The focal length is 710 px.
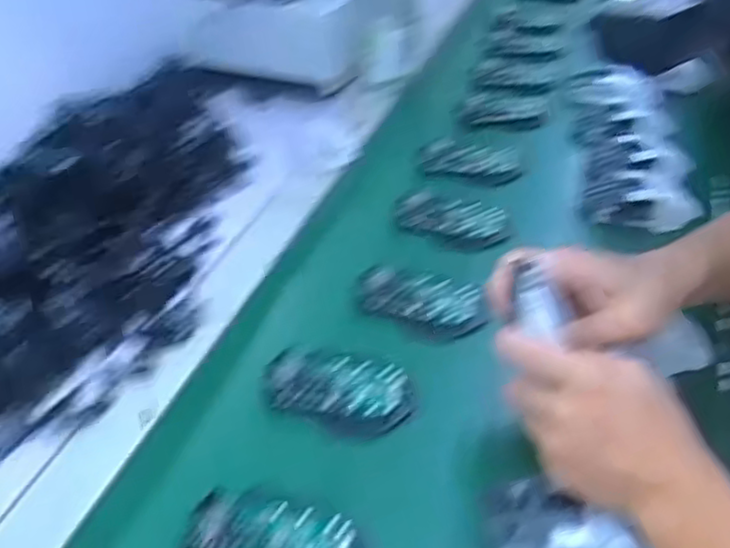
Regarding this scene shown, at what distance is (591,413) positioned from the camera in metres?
0.41

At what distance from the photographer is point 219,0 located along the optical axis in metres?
0.87

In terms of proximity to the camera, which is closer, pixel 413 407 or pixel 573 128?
pixel 413 407

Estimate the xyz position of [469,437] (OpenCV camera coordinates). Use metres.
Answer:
(0.075, 0.118, 0.516)

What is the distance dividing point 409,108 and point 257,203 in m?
0.25

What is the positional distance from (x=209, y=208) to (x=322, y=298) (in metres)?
0.20

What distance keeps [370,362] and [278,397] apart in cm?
7.8

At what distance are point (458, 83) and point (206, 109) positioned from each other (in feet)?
1.07

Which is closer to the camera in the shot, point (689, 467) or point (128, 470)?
point (689, 467)

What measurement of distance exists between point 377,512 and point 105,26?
651 millimetres

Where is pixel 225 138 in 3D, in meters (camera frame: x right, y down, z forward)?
(-0.162, -0.157, 0.830)

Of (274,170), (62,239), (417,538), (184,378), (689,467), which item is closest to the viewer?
(689,467)

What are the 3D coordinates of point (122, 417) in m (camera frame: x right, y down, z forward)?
(-0.184, 0.109, 0.544)

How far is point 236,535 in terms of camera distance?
45.6 centimetres

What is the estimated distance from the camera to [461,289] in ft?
2.05

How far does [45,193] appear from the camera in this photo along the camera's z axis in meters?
0.68

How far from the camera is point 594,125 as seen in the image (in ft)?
2.74

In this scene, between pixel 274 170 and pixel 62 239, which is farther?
pixel 274 170

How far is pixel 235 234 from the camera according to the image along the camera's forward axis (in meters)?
0.72

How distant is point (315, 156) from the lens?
829 millimetres

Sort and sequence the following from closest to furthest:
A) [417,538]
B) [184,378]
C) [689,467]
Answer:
[689,467]
[417,538]
[184,378]

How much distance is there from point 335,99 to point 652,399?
617mm

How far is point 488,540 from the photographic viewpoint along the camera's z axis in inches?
17.45
